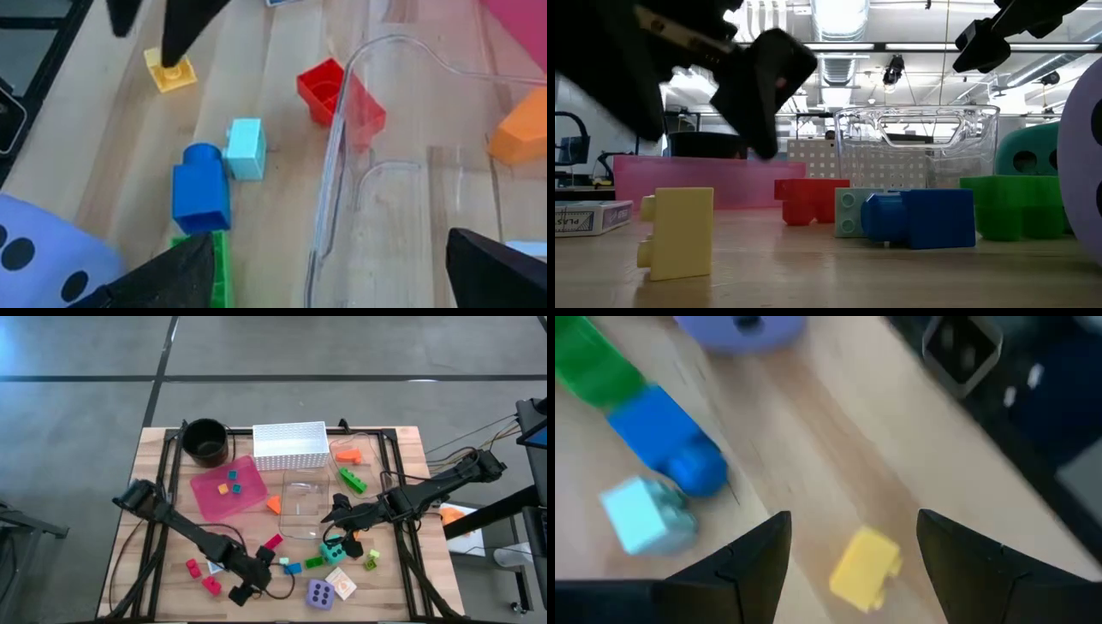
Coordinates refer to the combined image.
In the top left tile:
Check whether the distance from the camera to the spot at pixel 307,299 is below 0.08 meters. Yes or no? no
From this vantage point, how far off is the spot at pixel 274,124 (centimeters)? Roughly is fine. It's about 33 centimeters away.
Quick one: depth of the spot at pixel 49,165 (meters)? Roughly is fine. About 0.34 meters from the camera.
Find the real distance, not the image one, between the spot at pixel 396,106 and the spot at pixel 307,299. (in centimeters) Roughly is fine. About 17 centimeters apart.
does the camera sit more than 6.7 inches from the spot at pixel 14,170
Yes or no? yes
